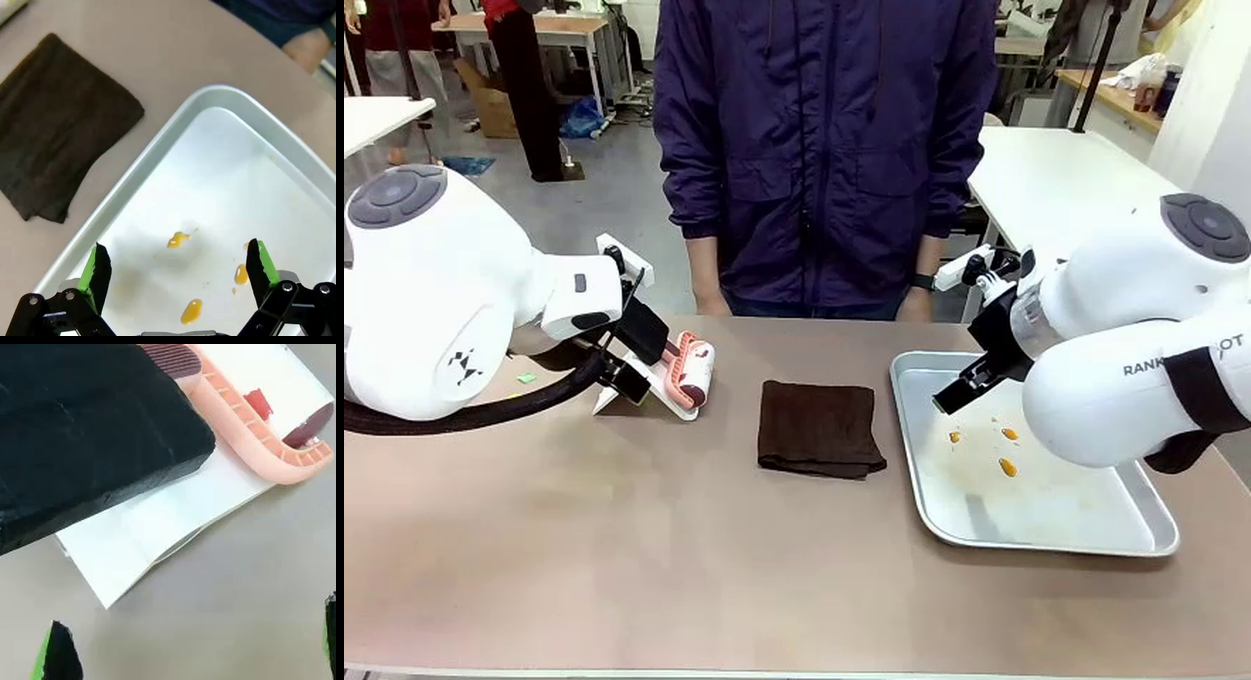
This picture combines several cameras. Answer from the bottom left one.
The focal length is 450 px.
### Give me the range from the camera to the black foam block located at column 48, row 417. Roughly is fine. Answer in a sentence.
The camera is separated from the black foam block located at column 48, row 417 by 12 cm.

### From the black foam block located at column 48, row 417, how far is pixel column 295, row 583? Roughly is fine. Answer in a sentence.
The segment joining the black foam block located at column 48, row 417 and pixel column 295, row 583 has a length of 16 cm.

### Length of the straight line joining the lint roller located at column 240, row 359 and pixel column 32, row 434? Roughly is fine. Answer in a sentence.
The real-world distance between the lint roller located at column 240, row 359 and pixel column 32, row 434 is approximately 11 cm.

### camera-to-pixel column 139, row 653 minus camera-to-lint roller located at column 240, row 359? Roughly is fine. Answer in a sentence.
Behind the lint roller located at column 240, row 359, at a greater camera distance, sits pixel column 139, row 653, by 5 cm.

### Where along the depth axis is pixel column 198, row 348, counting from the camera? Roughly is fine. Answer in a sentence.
The image puts pixel column 198, row 348 at a depth of 19 cm.

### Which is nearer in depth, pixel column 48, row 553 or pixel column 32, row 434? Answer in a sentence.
Between pixel column 48, row 553 and pixel column 32, row 434, the lens is nearest to pixel column 32, row 434.

